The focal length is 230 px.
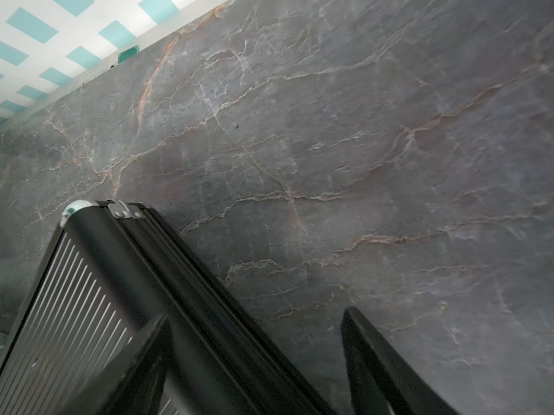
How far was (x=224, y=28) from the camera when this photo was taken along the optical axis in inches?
6.68

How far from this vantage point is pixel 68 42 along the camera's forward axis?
9.02 inches

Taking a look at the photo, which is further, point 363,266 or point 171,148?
point 171,148

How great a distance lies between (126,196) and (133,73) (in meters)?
0.108

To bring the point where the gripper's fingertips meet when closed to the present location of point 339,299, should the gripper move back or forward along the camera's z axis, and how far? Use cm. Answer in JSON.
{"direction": "forward", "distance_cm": 4.2}

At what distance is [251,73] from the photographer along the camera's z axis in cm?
16.1

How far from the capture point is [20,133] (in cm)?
26.8

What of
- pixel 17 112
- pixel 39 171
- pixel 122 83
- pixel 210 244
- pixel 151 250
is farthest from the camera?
pixel 17 112

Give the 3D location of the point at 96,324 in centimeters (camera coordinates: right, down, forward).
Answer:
(-9.1, 5.5, 10.9)

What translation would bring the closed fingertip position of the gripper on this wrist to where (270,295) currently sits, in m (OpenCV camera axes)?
(0.005, 0.004, 0.055)

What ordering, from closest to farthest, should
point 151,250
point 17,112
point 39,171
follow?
1. point 151,250
2. point 39,171
3. point 17,112

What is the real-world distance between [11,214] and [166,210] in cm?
27.2

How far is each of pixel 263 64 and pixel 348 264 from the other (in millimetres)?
133

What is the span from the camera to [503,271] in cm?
11.6

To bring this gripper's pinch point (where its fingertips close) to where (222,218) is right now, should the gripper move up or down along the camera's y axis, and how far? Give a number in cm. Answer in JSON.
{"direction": "up", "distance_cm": 4.1}

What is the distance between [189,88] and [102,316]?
15.8 cm

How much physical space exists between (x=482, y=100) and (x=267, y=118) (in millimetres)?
110

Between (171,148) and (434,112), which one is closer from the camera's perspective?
(434,112)

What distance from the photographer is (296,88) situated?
0.492 feet

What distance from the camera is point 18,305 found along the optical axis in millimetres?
254

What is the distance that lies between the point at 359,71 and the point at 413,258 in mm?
100

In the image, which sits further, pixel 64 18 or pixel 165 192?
pixel 64 18

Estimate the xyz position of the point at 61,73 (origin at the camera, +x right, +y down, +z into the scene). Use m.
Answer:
(-0.275, -0.159, 0.263)

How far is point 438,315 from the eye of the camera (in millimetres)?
123

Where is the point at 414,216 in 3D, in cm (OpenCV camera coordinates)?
(6.9, 0.4, 12.8)

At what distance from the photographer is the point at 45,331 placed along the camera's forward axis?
0.124 meters

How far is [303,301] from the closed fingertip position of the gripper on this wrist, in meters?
0.054
